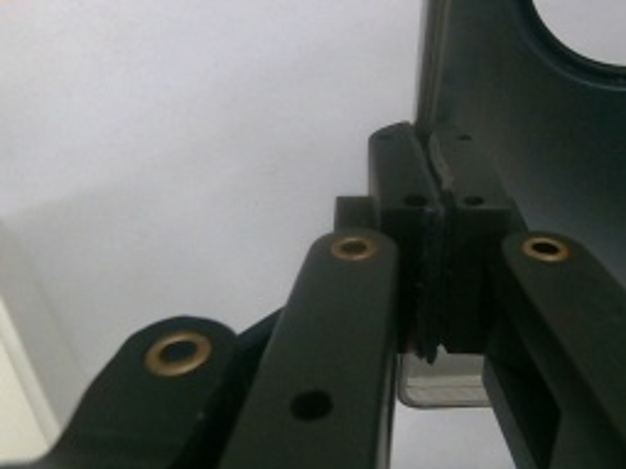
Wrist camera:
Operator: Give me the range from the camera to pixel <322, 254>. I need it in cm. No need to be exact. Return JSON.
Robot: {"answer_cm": 8}
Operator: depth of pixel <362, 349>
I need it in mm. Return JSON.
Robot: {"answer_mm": 61}
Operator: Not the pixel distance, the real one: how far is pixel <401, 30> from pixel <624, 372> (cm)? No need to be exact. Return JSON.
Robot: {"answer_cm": 31}
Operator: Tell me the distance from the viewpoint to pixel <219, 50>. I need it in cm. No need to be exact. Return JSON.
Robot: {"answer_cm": 31}
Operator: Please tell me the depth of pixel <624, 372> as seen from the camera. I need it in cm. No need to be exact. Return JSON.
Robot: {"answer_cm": 5}
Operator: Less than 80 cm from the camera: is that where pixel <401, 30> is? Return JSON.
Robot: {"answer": true}
